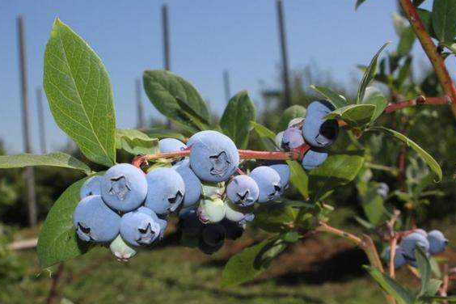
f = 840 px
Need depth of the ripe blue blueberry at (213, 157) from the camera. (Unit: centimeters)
About 26 centimeters
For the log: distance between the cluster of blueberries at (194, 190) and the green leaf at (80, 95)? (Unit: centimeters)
About 5 centimeters
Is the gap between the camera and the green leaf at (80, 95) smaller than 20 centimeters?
No
